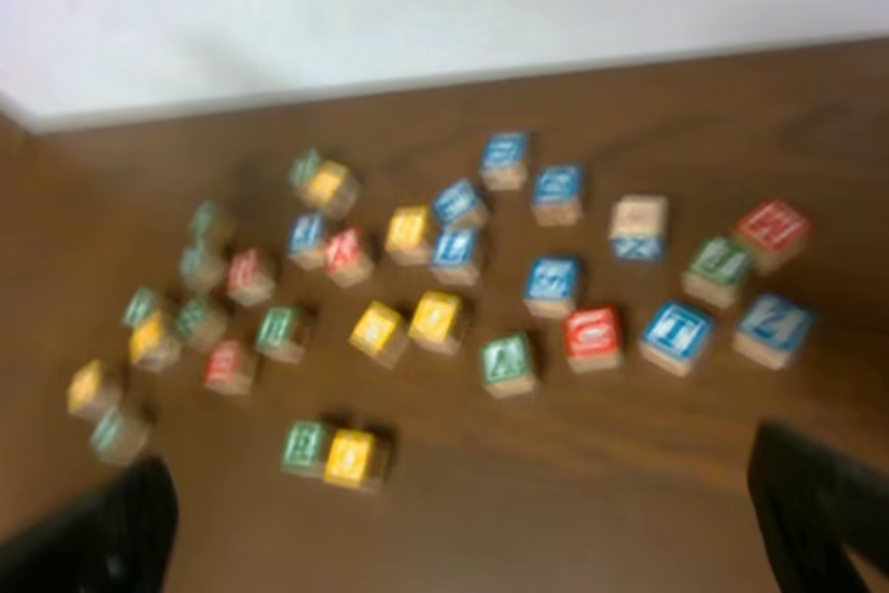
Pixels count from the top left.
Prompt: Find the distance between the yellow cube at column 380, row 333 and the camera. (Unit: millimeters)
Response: About 428 mm.

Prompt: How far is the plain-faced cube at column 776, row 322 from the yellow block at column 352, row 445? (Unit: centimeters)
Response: About 28.1 cm.

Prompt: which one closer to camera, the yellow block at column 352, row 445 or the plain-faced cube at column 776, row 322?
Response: The plain-faced cube.

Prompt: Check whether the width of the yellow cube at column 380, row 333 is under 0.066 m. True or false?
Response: True.

